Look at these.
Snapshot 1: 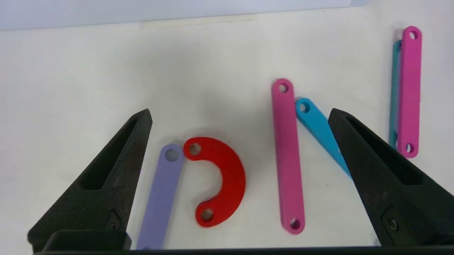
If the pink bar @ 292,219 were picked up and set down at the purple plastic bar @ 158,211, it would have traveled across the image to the left.
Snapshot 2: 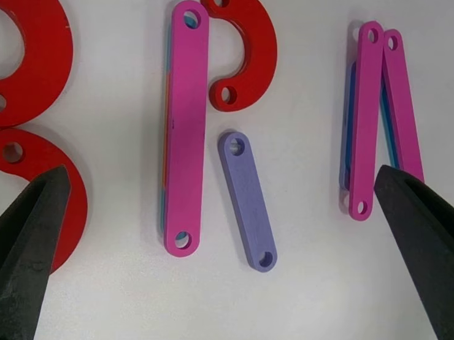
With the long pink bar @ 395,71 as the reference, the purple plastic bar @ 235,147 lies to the left in the picture.
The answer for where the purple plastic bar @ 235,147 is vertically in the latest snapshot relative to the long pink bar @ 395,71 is down.
